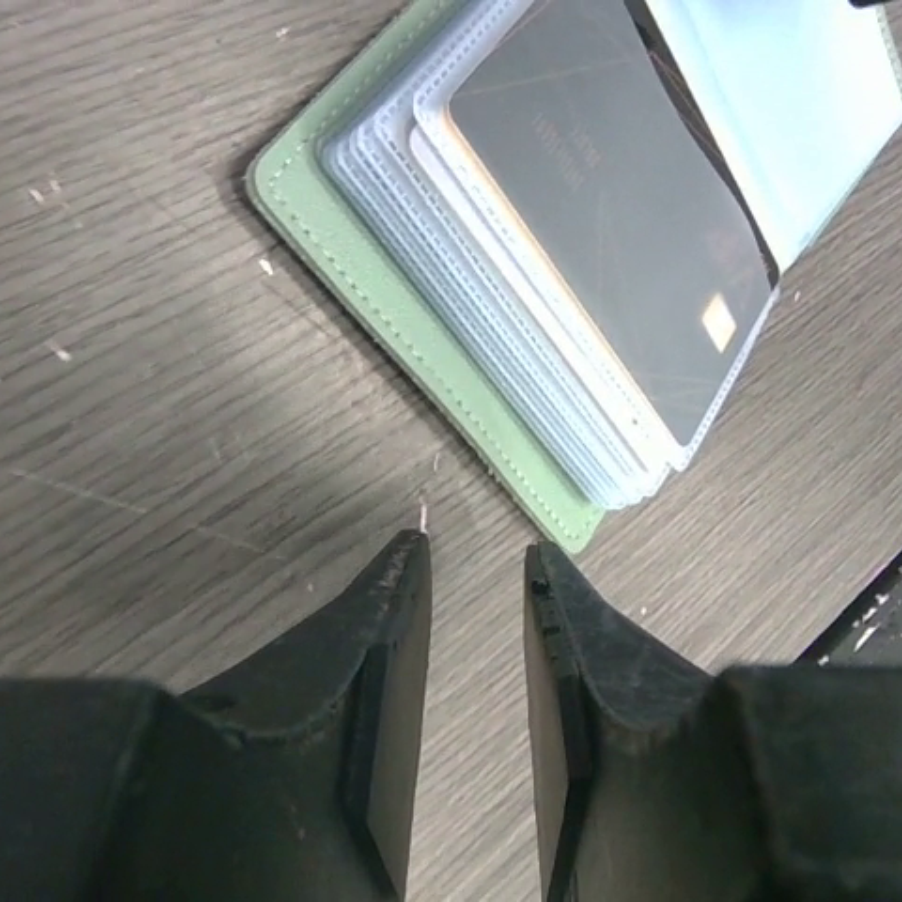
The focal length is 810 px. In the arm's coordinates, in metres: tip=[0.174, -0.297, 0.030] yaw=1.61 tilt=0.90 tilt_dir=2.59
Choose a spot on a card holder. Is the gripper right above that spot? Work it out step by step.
Card holder: at (295, 196)
Spot straight below the gripper: (425, 533)
Offset right in the picture ≈ -0.029 m
Offset up in the picture ≈ 0.061 m
Picture right, in the arm's axes = (cos(yaw), sin(yaw)) = (cos(1.61), sin(1.61)) = (-0.039, 0.999)
Picture up, in the arm's axes = (-sin(yaw), cos(yaw)) = (-0.999, -0.039)
Move = offset right · picture right + offset up · picture up = -0.029 · (-0.039, 0.999) + 0.061 · (-0.999, -0.039) = (-0.060, -0.031) m
Target = tip + move = (0.174, -0.297) + (-0.060, -0.031) = (0.114, -0.328) m
Length of the move = √((-0.060)² + (-0.031)²) = 0.068 m
Lined up (within 0.02 m)? 0.068 ≥ 0.02, so no
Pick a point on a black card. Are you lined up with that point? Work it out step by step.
Black card: at (583, 132)
Spot straight below the gripper: (425, 533)
Offset right in the picture ≈ 0.021 m
Offset up in the picture ≈ 0.075 m
Picture right, in the arm's axes = (cos(yaw), sin(yaw)) = (cos(1.61), sin(1.61)) = (-0.039, 0.999)
Picture up, in the arm's axes = (-sin(yaw), cos(yaw)) = (-0.999, -0.039)
Move = offset right · picture right + offset up · picture up = 0.021 · (-0.039, 0.999) + 0.075 · (-0.999, -0.039) = (-0.076, 0.018) m
Target = tip + move = (0.174, -0.297) + (-0.076, 0.018) = (0.098, -0.279) m
Length of the move = √((-0.076)² + 0.018²) = 0.078 m
Lined up (within 0.02 m)? 0.078 ≥ 0.02, so no
